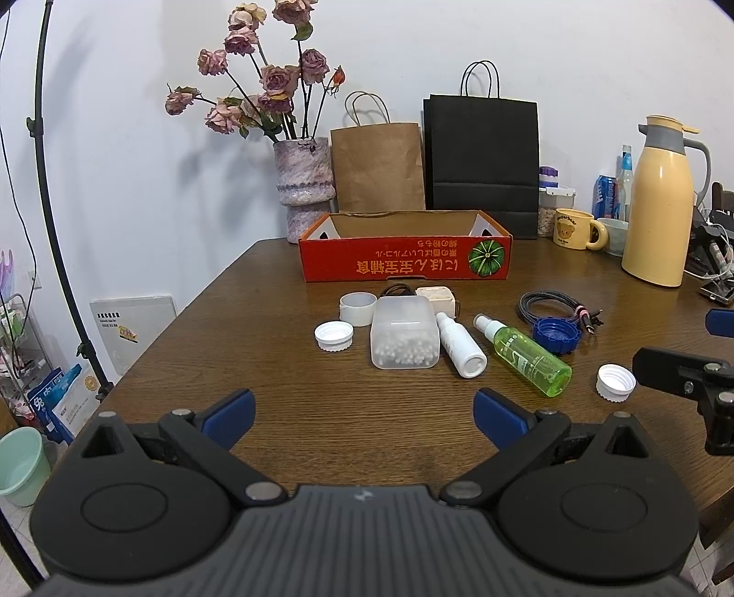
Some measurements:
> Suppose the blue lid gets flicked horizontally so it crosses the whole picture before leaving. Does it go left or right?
left
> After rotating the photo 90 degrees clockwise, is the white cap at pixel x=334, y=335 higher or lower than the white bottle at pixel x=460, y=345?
higher
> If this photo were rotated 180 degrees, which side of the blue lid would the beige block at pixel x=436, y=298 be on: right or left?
right
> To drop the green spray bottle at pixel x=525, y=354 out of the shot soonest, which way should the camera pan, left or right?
left
